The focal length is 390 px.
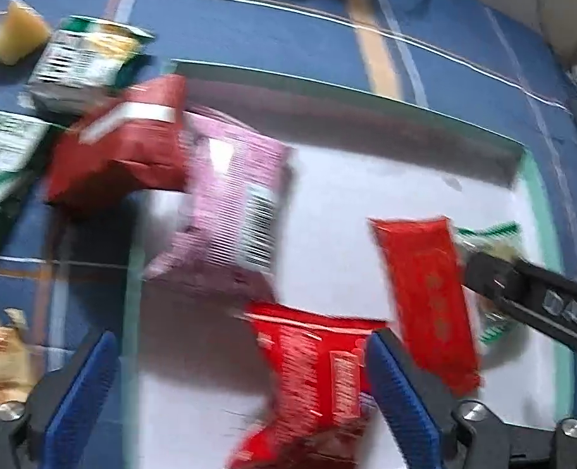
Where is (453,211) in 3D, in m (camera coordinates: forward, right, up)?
(0.264, 0.120, 0.016)

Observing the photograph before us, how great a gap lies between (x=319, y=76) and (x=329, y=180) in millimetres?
87

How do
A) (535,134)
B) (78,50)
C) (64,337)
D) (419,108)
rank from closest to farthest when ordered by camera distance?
(64,337), (78,50), (419,108), (535,134)

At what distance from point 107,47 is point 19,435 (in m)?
0.209

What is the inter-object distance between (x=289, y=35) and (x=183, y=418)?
270 mm

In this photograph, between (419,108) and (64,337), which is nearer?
(64,337)

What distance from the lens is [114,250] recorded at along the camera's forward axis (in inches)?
7.21

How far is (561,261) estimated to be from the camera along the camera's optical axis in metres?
0.300

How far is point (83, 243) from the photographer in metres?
0.179

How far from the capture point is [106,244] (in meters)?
0.183

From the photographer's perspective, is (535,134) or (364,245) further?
(535,134)

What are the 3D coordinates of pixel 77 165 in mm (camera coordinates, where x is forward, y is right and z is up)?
(157, -96, 32)

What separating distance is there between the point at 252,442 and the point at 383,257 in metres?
0.129

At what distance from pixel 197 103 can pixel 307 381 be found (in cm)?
16.5

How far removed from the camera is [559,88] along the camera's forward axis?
1.420 feet

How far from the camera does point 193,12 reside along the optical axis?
0.254m

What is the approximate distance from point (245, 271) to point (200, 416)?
0.249 feet

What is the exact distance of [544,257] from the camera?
0.265 meters

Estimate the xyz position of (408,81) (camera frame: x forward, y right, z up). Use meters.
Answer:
(0.300, 0.104, 0.127)

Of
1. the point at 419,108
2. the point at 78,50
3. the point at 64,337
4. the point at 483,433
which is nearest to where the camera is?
the point at 483,433

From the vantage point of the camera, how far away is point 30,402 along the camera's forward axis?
6.8 cm

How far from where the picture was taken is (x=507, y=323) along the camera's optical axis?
9.11 inches

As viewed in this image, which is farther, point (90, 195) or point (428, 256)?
point (428, 256)
